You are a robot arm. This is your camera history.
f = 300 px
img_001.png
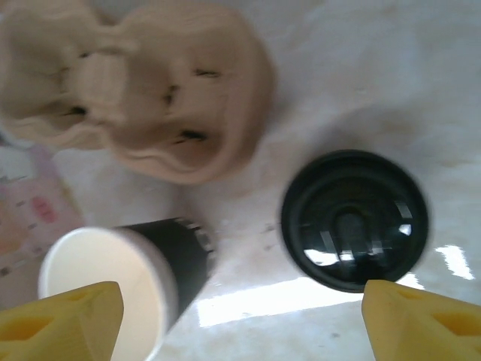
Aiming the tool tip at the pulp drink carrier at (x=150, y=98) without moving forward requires 6 cm to the left and 4 cm up.
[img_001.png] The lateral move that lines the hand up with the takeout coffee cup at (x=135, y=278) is 6 cm to the left.
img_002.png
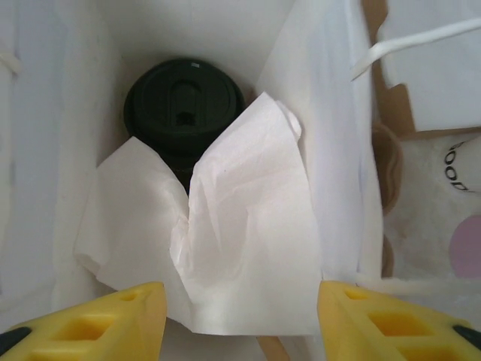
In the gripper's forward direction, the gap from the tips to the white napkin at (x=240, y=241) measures 5 cm.
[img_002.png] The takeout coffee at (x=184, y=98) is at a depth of 20 cm.
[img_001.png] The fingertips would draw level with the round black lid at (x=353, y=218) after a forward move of 8 cm.
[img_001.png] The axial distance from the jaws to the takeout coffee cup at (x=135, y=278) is 6 cm.
